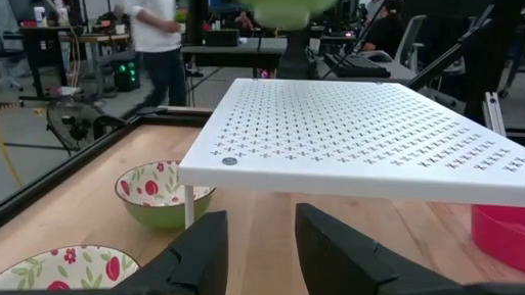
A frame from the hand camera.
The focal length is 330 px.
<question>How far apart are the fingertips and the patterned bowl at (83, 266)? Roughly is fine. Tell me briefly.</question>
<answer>Around 23 centimeters, I'd say.</answer>
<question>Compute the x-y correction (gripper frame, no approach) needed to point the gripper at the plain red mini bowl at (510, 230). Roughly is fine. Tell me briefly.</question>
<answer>Shift 27 centimeters right and 13 centimeters down.</answer>
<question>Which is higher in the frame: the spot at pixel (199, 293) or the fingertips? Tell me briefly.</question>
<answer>The fingertips are higher in the frame.</answer>
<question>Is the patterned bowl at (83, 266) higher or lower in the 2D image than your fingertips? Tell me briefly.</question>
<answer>The patterned bowl at (83, 266) is lower in the 2D image.</answer>
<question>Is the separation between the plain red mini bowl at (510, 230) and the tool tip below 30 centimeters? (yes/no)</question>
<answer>No.</answer>
